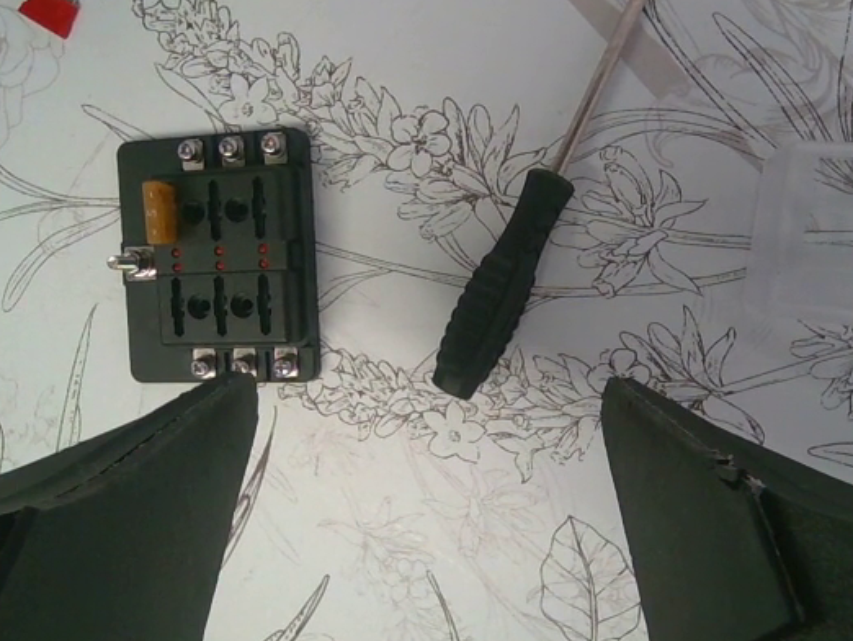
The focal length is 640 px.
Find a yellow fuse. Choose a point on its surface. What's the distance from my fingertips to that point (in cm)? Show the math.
Where the fingertips would meet: at (413, 390), depth ≈ 14.9 cm
Yellow fuse: at (159, 195), depth ≈ 19.6 cm
Forward = object depth − fingertip depth = 19.6 − 14.9 = 4.7 cm
Right of the fingertips ≈ -8.0 cm
Down from the fingertips ≈ -5.4 cm
Straight-line distance = √(forward² + right² + down²) = √(4.7² + (-8.0)² + (-5.4)²) = 10.7 cm
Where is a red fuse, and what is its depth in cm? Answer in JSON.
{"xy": [49, 7], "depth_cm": 22.8}
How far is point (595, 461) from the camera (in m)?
0.21
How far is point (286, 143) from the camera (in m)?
0.21
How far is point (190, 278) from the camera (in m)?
0.21
